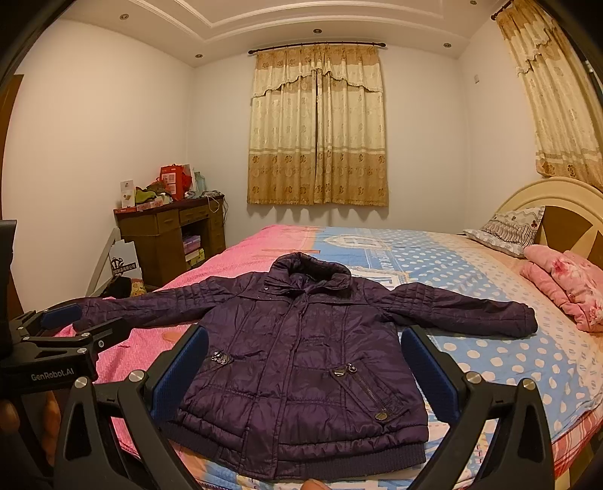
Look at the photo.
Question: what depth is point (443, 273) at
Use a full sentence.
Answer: Point (443, 273) appears at a camera distance of 75.1 cm.

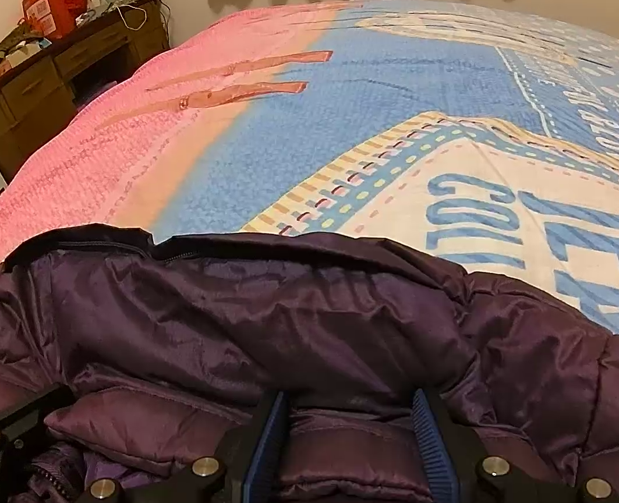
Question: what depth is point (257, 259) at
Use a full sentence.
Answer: Point (257, 259) appears at a camera distance of 13.6 cm.

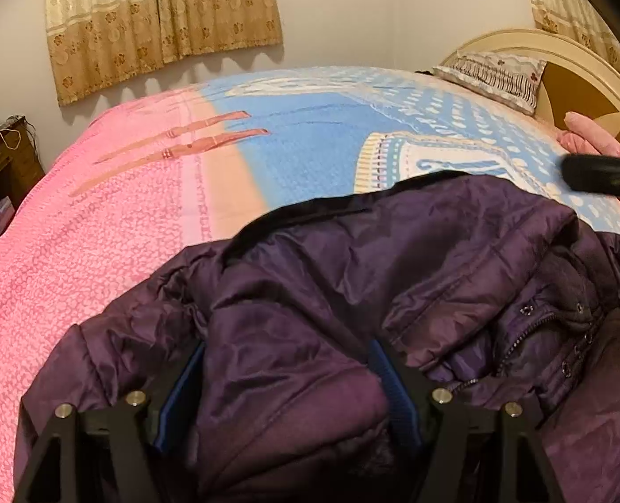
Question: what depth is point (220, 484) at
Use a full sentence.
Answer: Point (220, 484) appears at a camera distance of 5.2 cm.

